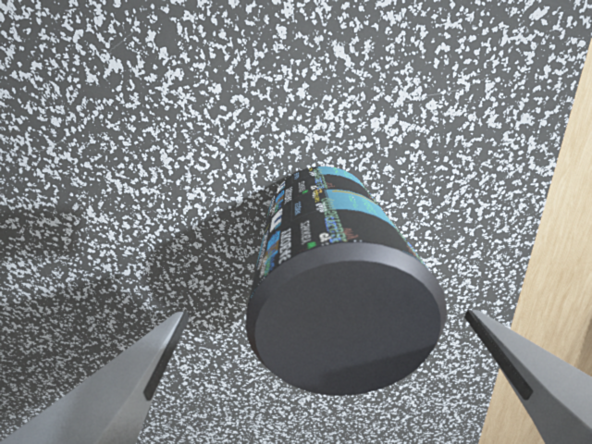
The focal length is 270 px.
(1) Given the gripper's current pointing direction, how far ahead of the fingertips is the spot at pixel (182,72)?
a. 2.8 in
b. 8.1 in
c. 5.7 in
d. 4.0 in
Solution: d.
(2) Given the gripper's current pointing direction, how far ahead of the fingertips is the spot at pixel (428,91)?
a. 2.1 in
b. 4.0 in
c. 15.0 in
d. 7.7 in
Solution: b.
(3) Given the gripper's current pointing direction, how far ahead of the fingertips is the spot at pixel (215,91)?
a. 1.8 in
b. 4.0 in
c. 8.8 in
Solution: b.
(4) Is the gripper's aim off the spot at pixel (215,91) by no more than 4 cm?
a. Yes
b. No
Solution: b.
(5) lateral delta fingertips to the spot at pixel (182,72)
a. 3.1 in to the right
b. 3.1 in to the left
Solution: b.
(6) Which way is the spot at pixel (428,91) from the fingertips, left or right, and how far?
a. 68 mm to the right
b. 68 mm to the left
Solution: a.
